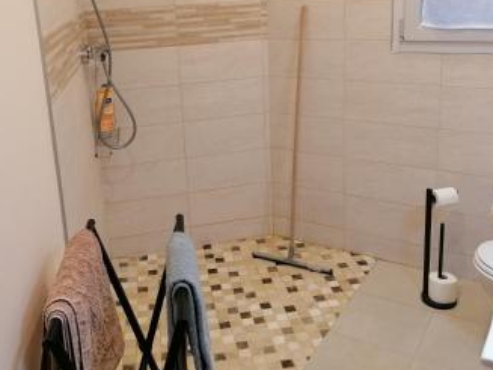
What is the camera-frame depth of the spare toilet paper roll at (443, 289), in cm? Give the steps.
Edges: (444, 271), (444, 303)
Physical size across the view ~ 14.7 cm
Size in the image = 303 - 271 = 32 px
Focal length ~ 520 px
Distance = focal length * physical size / size in the image = 520 * 14.7 / 32 = 238.9 cm
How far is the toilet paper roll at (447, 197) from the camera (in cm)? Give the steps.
Edges: (432, 194), (458, 194)
Physical size across the view ~ 11.4 cm
Size in the image = 458 - 432 = 26 px
Distance = focal length * physical size / size in the image = 520 * 11.4 / 26 = 228.0 cm
